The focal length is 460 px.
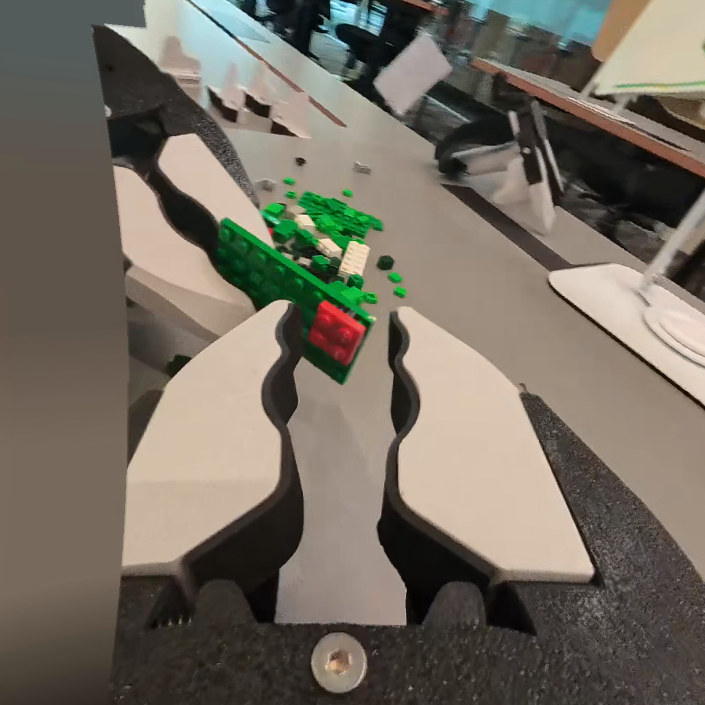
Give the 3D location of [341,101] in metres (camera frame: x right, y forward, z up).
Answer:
(-0.021, 0.834, 0.459)

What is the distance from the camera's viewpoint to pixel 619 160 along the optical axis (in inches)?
62.56

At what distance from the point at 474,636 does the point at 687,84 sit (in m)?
0.429

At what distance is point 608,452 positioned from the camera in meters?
0.265

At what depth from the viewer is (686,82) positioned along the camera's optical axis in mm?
336

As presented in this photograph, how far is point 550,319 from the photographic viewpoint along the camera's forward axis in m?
0.366

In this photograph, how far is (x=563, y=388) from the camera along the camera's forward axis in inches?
11.81

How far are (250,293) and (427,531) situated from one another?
0.382 ft

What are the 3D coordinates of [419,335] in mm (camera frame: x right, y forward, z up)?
(16, 111, 4)

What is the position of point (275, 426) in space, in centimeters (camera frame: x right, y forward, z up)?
(-1.4, 8.6, -1.4)

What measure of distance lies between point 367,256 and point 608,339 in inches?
7.98

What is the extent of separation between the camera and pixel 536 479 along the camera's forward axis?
7.6 cm

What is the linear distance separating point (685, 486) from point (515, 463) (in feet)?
0.820

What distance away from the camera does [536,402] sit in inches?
3.64

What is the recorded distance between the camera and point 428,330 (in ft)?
0.372

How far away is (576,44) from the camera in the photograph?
12.866 feet

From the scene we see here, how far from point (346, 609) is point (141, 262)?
0.443 ft
